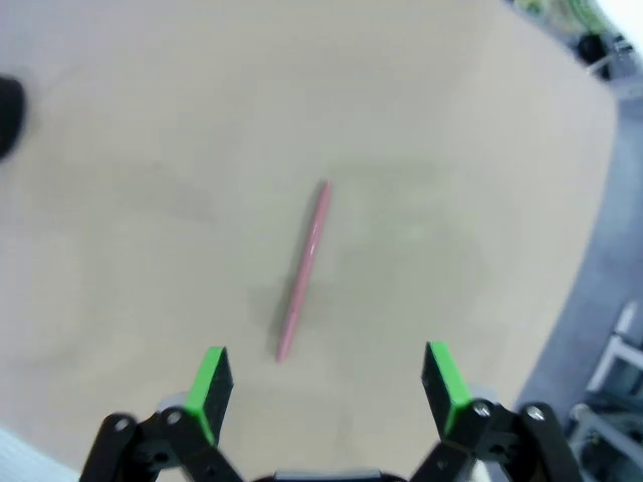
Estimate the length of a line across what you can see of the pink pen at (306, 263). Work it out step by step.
Actual span ≈ 14.0 cm
Edges: (281, 359), (328, 181)
Apparent span = √((328 - 281)² + (359 - 181)²) = 184 px
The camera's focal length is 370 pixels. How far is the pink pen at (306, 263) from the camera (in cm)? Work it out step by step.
Distance = focal length · actual span / apparent span = 370 · 14.0 / 184 = 28.2 cm
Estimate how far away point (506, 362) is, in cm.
30.6
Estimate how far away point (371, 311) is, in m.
0.28
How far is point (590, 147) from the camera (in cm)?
28.1
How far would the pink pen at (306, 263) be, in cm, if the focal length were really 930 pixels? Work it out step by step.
Distance = focal length · actual span / apparent span = 930 · 14.0 / 184 = 70.8 cm
